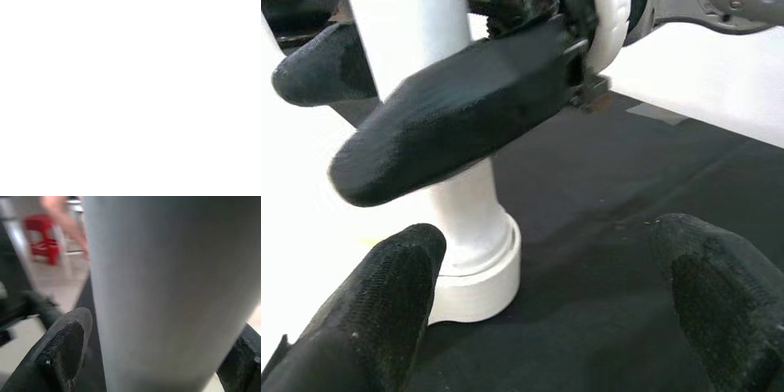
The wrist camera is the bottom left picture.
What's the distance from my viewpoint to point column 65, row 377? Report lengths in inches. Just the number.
2.5
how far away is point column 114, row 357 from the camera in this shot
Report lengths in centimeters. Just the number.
6.2
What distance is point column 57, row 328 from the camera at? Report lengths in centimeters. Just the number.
6.9
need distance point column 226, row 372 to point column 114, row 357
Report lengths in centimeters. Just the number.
4.6
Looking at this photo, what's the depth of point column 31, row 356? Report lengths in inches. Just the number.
2.4
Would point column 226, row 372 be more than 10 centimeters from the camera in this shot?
No.
